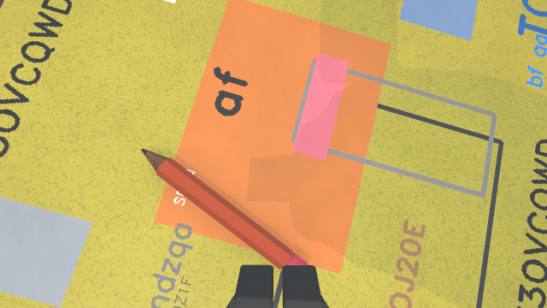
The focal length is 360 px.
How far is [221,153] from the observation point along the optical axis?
7.40 inches

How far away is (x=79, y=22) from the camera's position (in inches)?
7.66

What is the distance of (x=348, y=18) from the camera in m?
0.21

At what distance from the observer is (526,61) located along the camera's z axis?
0.22 m

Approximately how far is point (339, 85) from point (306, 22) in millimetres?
42

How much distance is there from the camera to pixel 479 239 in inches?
7.55

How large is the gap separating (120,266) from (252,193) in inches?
2.85

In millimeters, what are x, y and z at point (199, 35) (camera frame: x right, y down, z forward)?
(-41, -66, 200)

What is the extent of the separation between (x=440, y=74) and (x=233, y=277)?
0.531 ft

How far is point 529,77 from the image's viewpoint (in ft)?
0.70

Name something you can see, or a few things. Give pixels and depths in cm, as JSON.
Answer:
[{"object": "pencil", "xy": [223, 211], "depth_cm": 17.2}]

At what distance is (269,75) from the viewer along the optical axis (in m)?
0.20

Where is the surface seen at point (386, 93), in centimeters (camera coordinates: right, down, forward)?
(6.4, -3.4, 20.3)

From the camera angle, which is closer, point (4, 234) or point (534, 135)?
point (4, 234)

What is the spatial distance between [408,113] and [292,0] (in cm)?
9.4

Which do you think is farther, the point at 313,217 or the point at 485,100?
the point at 485,100

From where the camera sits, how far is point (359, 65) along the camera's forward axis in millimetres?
205
